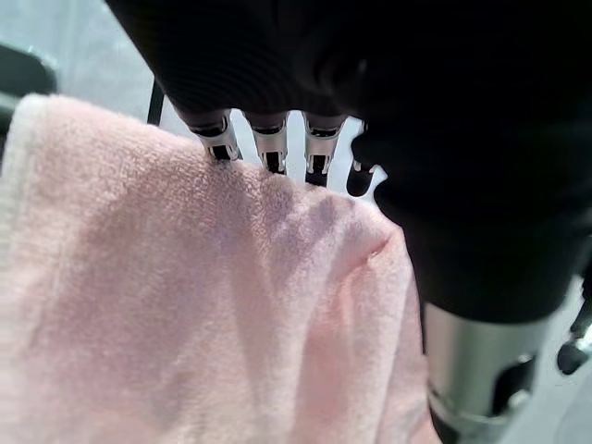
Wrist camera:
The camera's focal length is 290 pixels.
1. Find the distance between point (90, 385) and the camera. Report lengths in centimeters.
18.8 cm
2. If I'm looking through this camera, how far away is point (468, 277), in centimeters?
5.7 cm
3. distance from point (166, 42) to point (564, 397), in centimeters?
87.9 cm
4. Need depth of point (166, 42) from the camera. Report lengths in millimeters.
68 mm
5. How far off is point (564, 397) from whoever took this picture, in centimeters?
60.4 cm
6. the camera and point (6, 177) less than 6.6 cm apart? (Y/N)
N
